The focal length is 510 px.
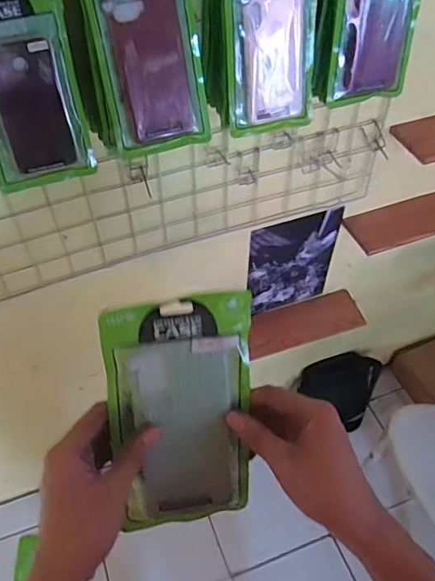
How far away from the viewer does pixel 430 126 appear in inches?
33.91

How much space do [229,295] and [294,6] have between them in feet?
1.24

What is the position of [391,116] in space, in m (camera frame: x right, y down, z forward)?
(0.291, -0.293, 0.860)

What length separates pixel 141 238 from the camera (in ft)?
2.83

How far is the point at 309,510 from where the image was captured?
1.263 ft

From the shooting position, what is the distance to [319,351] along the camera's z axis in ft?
5.25

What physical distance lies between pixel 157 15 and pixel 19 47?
0.15m

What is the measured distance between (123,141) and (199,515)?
387mm

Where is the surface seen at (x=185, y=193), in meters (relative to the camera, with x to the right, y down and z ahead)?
(-0.054, -0.160, 0.834)

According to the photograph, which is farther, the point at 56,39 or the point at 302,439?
the point at 56,39

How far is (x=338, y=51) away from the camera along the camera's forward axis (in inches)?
24.55

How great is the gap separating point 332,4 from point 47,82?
1.133 ft

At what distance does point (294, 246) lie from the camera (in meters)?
1.06

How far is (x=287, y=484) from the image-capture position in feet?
1.28

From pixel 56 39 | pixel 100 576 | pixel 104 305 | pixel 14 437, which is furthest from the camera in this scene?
pixel 100 576

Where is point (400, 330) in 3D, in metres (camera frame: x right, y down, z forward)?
(0.571, 0.122, 1.649)

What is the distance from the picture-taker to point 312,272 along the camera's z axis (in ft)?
3.83

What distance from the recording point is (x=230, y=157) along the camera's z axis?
2.656 feet

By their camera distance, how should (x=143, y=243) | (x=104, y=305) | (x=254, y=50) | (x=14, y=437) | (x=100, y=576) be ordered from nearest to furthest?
1. (x=254, y=50)
2. (x=143, y=243)
3. (x=104, y=305)
4. (x=14, y=437)
5. (x=100, y=576)

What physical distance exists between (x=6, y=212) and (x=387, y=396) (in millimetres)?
1369

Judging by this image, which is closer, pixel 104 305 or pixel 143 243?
pixel 143 243

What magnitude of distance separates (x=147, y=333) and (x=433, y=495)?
0.96 metres
